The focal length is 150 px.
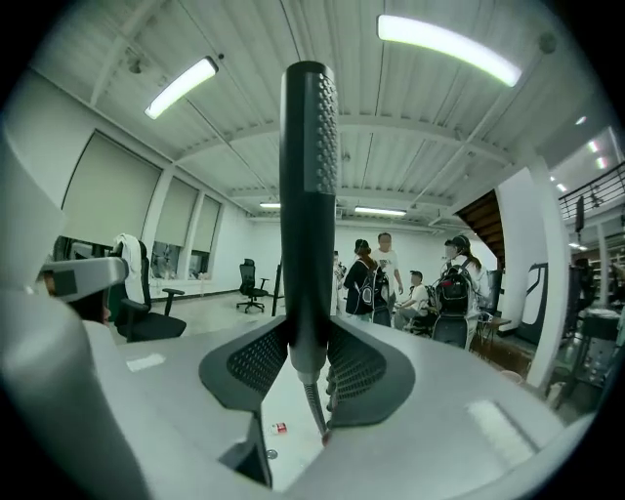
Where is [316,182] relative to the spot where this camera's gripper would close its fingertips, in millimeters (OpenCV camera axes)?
(10, -85, -35)

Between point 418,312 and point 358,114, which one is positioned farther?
point 418,312

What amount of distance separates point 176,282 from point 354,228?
4.625 metres

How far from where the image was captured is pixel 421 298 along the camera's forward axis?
7.098 ft

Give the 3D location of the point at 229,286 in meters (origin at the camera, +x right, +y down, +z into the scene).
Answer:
(-2.406, 1.220, 4.006)

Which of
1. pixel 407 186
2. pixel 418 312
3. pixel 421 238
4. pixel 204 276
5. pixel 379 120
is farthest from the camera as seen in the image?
pixel 421 238

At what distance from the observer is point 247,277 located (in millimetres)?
3133

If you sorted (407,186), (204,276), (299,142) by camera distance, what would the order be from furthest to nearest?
(204,276) > (407,186) > (299,142)

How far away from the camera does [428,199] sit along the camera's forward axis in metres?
2.543

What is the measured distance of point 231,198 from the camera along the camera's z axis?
357.1 cm

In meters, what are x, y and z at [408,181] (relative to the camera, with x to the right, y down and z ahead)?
(1.829, -1.207, 2.323)

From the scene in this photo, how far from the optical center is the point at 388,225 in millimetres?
3746

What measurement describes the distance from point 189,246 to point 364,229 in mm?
4472

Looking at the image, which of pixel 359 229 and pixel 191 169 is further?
pixel 359 229

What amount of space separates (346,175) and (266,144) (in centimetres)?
149.1

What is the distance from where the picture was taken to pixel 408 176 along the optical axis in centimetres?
219.6

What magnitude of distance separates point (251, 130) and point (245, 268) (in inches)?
104.64

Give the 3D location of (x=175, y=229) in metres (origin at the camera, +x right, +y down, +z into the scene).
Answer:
(-2.892, -0.360, 2.490)

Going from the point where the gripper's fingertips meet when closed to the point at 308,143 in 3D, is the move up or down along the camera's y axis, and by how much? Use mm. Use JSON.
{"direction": "up", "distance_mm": 106}

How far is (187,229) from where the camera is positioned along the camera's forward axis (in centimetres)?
278.9

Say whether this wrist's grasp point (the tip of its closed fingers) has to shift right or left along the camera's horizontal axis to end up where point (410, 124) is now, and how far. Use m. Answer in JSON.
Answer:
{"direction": "right", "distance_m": 1.114}

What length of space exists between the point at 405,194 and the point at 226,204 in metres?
4.444

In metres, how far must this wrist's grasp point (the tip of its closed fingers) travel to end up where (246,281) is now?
3.390

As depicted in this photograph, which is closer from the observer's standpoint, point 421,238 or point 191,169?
point 191,169

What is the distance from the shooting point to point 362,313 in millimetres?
1441

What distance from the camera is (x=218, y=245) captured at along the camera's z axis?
3.555 meters

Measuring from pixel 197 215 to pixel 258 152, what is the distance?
2.068m
